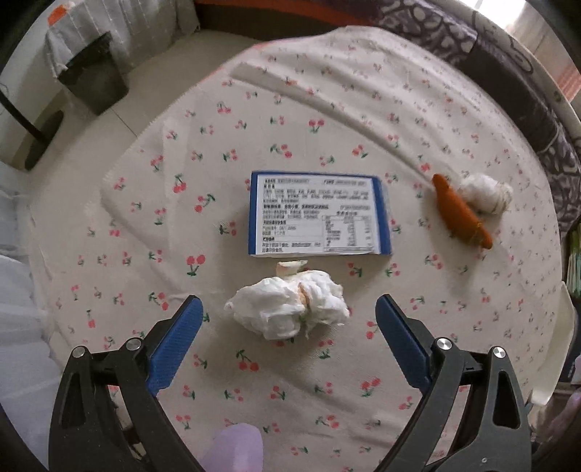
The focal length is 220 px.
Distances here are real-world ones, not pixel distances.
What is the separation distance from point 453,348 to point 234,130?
0.687 feet

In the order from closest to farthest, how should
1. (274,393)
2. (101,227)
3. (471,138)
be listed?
(274,393), (101,227), (471,138)

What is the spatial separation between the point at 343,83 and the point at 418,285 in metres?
0.210

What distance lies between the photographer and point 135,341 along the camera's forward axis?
6.4 cm

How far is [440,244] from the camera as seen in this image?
160 mm

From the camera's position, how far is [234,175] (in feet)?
0.543

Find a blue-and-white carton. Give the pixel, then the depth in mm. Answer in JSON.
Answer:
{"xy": [317, 213], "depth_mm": 141}

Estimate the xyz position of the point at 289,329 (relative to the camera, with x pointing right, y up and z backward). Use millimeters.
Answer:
(-1, -50, -115)

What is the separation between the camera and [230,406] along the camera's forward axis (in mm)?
123

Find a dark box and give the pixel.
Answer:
(92, 77)

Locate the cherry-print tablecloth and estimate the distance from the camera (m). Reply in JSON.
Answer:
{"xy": [327, 120], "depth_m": 0.182}

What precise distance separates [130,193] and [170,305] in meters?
0.104

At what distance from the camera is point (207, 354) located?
0.435ft

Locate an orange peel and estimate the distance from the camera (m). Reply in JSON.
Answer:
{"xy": [460, 213], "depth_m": 0.150}

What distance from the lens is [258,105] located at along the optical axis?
0.184 meters

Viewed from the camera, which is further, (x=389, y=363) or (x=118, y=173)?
(x=118, y=173)

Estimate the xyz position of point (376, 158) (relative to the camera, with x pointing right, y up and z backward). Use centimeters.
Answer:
(7.4, 6.9, -17.5)

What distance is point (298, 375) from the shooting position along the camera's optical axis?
13.2cm

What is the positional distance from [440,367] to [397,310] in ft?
0.124

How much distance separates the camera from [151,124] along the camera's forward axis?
0.176m

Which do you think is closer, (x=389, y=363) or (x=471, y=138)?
(x=389, y=363)

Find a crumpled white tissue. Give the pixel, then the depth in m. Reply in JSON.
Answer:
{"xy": [288, 308], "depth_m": 0.110}
